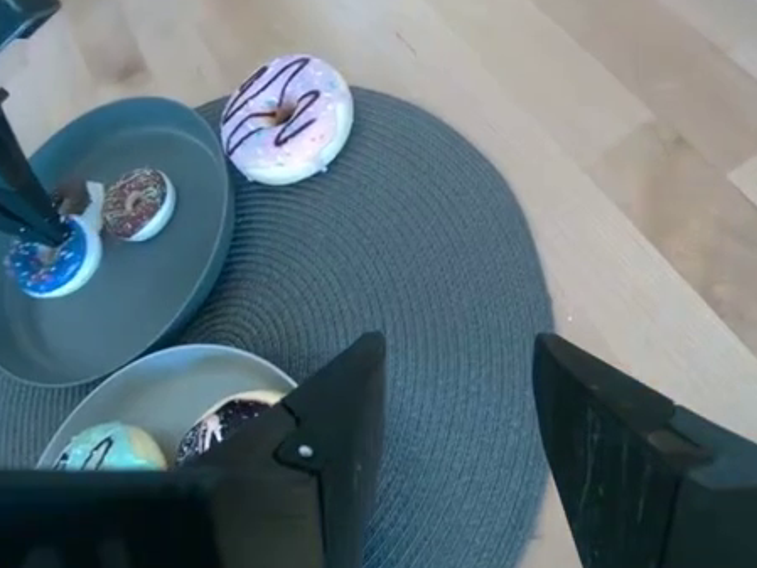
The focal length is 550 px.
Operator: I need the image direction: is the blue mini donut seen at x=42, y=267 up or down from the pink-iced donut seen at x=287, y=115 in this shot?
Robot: down
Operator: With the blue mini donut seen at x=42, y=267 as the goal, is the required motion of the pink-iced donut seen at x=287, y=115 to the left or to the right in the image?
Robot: left
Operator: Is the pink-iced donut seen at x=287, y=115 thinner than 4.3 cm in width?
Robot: no
